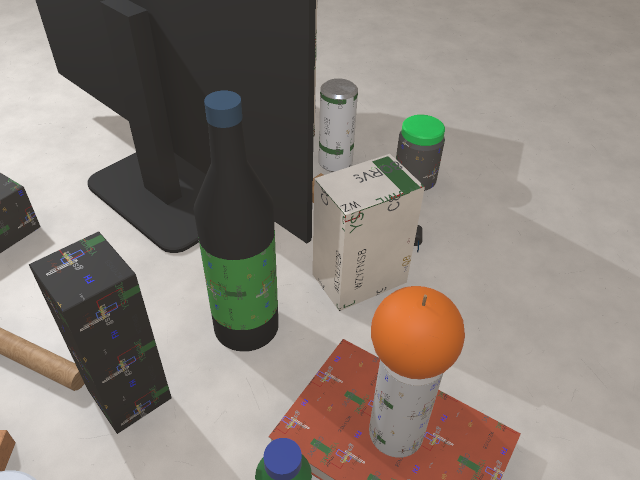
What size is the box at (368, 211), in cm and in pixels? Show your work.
True span ≈ 17.1 cm
Opposite edges: (366, 299), (370, 160)
Apparent span = √((370 − 366)² + (299 − 160)²) = 139 px
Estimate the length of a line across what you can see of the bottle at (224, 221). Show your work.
True span ≈ 7.2 cm
Opposite edges: (196, 223), (273, 219)
Apparent span = √((273 − 196)² + (223 − 219)²) = 77 px
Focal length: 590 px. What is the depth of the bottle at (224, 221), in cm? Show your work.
Depth = focal length × true span / apparent span = 590 × 7.2 / 77 = 55.2 cm
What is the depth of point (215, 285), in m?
0.602
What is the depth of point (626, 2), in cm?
139.2
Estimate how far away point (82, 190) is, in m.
0.864
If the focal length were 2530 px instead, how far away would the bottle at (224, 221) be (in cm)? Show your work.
Depth = focal length × true span / apparent span = 2530 × 7.2 / 77 = 236.6 cm
